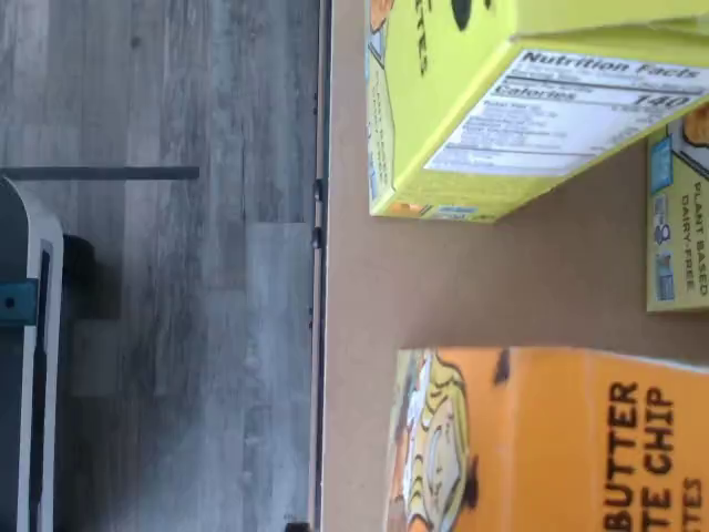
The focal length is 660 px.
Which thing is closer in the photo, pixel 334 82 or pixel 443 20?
pixel 443 20

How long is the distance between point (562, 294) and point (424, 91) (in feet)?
0.408

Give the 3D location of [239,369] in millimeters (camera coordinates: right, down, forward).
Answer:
(-175, 129, 943)

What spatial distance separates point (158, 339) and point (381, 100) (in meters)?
0.793

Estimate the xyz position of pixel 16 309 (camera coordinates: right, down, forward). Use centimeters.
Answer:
(-31.1, 2.8, 60.1)

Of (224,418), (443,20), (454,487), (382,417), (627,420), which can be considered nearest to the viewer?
(627,420)

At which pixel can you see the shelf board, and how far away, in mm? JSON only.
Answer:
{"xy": [442, 277], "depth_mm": 256}

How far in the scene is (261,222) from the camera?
968mm

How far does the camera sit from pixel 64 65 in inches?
38.69

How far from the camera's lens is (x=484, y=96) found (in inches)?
5.29

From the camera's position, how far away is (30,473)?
631 mm

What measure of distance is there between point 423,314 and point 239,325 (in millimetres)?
725

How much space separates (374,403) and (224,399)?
0.726 meters

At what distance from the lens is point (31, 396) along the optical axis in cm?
63.4

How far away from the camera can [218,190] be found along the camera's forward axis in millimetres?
970

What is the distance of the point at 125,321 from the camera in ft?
3.091

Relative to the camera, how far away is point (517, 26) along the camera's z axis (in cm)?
11.0

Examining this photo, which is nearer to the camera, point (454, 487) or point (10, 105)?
point (454, 487)

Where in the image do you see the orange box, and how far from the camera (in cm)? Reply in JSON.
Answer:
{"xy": [553, 444], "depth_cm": 10.3}

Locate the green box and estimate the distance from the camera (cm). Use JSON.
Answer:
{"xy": [499, 100], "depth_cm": 13.5}
